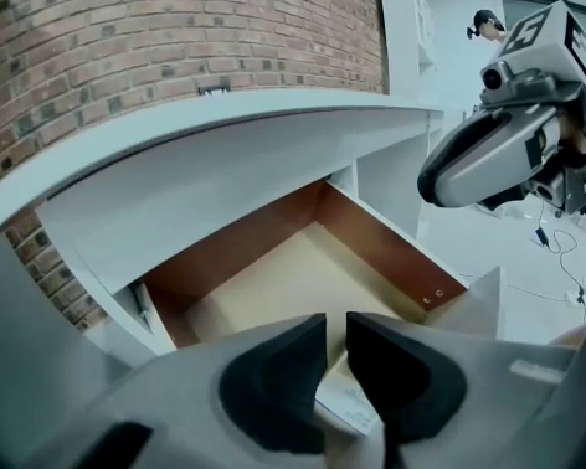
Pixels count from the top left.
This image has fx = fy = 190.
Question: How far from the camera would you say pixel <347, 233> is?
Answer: 32.3 cm

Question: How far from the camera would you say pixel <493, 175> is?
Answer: 6.4 cm

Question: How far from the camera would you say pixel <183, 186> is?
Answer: 13.3 cm

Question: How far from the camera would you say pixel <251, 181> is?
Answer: 16.8 cm

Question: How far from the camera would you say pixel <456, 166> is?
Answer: 8.0 cm

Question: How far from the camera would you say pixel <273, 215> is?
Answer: 27.2 cm

